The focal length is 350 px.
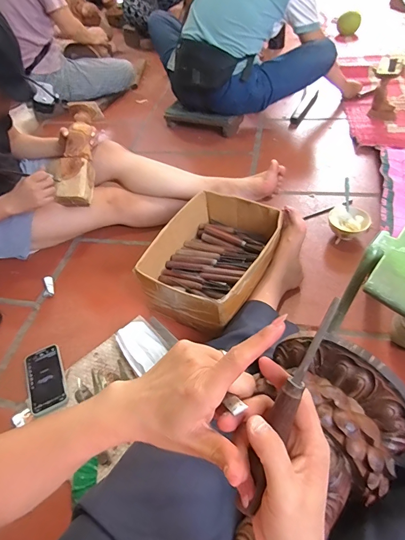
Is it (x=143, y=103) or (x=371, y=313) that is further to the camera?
(x=143, y=103)

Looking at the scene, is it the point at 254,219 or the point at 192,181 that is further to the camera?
the point at 192,181

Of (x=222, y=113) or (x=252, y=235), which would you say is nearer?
(x=252, y=235)

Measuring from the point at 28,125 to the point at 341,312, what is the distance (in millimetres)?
1630

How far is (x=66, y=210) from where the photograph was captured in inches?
39.33

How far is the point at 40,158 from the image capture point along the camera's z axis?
1101 mm

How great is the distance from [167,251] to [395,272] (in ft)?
1.665

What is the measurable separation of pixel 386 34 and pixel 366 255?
182.0 centimetres

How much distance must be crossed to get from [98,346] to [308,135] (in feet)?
3.514

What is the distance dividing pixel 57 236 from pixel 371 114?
3.949 feet

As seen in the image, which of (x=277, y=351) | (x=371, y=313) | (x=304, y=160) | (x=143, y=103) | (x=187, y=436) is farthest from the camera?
(x=143, y=103)

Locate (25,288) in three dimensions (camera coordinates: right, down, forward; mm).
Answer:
(-477, 50, 953)

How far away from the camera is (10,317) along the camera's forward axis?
88.8cm

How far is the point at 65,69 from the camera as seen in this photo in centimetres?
151.2

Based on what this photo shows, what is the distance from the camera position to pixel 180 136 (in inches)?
56.59

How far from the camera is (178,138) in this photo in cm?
143.5

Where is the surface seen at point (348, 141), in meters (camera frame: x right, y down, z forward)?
(0.514, -0.452, 1.249)

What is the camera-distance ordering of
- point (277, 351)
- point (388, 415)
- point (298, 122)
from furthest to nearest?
point (298, 122)
point (277, 351)
point (388, 415)

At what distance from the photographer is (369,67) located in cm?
157.1

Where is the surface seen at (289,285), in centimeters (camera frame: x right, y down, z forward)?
(21.0, 3.7, 85.1)

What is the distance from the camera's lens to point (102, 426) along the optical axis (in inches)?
11.50

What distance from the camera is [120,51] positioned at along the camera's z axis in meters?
2.089

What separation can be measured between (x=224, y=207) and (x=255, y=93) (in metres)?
0.582
